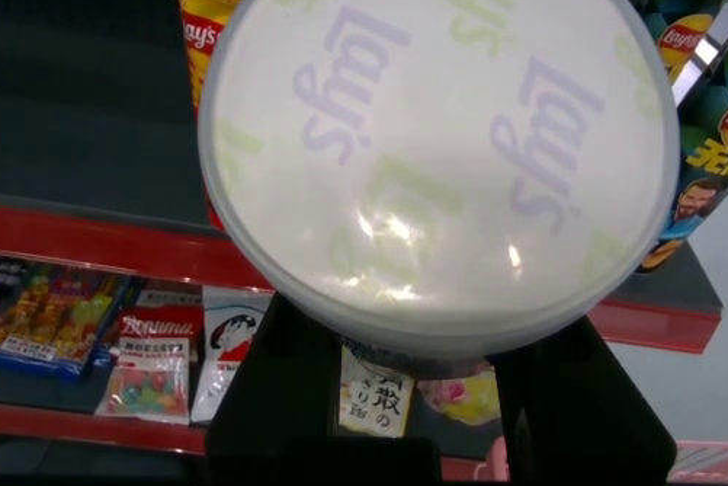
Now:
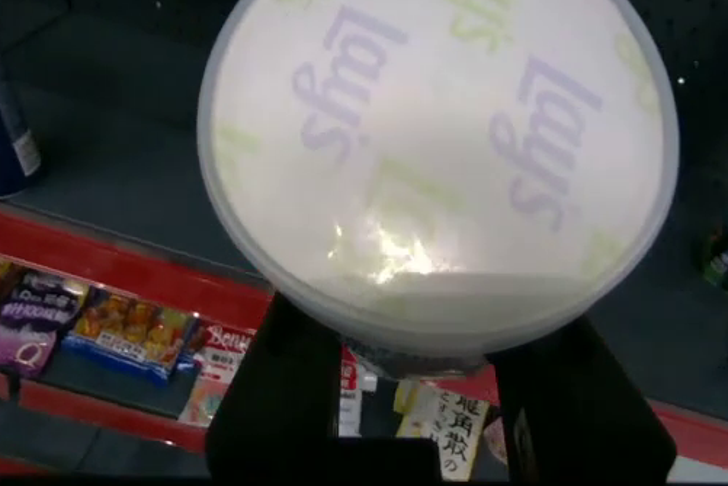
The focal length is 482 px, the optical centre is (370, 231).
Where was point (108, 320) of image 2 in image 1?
[14, 325]
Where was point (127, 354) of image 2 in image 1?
[35, 355]
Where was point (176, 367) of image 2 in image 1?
[91, 363]
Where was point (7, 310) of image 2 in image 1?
out of view
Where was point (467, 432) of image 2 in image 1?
[398, 386]
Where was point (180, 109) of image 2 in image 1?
[21, 77]
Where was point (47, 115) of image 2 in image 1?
out of view
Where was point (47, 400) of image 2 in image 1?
out of view
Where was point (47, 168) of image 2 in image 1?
out of view
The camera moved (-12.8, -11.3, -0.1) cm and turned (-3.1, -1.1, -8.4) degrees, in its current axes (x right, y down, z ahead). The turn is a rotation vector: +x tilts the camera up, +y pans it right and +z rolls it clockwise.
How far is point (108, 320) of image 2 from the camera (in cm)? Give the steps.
In image 1: (14, 325)
Lens distortion: small
Corrected for the turn = (14, 325) rotated by (3.1, 1.1, 8.4) degrees = (22, 246)
Disparity in x = 22 − 108 = -86 px
Pixels from centre = 22 − 370 = -348 px
Depth = (focal length × move right − pixels from centre × move ahead) / disparity = (482 × (-12.8) − (-348) × (-0.1)) / (-86) = (-6169.6 − 34.8) / (-86) = -6204.4 / (-86) = 72.1 cm
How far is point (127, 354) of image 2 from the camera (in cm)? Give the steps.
In image 1: (35, 355)
Lens distortion: small
Corrected for the turn = (35, 355) rotated by (3.1, 1.1, 8.4) degrees = (39, 278)
Disparity in x = 39 − 127 = -88 px
Pixels from centre = 39 − 370 = -331 px
Depth = (focal length × move right − pixels from centre × move ahead) / disparity = (482 × (-12.8) − (-331) × (-0.1)) / (-88) = (-6169.6 − 33.1) / (-88) = -6202.7 / (-88) = 70.5 cm
